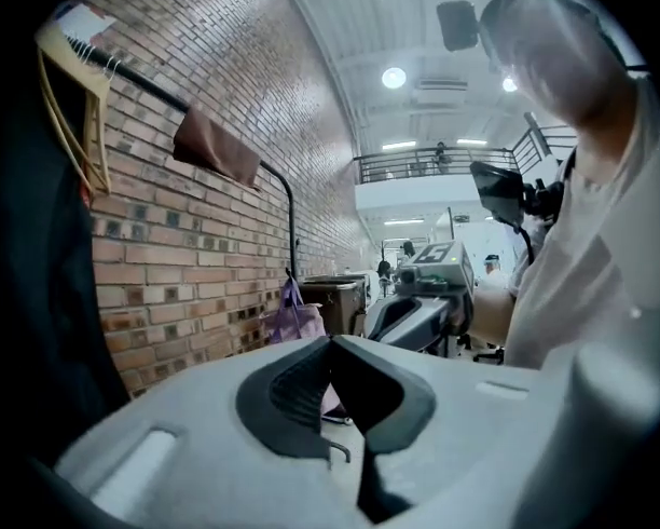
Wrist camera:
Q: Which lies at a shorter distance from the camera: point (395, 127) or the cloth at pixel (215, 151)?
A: the cloth at pixel (215, 151)
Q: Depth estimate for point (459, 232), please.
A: approximately 2.38 m
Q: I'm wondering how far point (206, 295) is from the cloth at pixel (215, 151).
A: approximately 0.49 m
